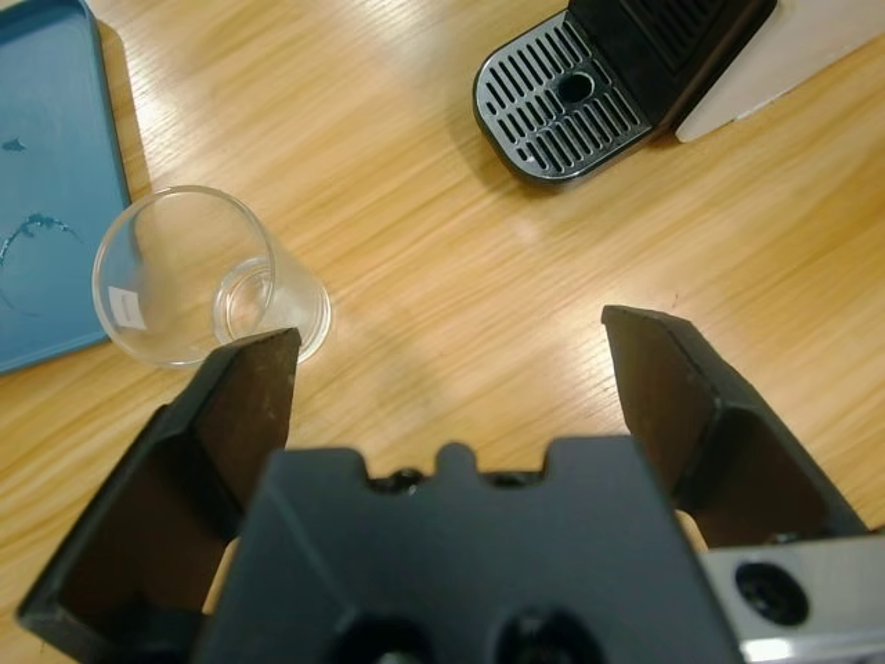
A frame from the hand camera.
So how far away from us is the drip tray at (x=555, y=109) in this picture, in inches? About 8.6 in
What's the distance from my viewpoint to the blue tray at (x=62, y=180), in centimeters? About 24.6 cm
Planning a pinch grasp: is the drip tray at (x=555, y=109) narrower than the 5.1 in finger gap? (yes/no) Yes
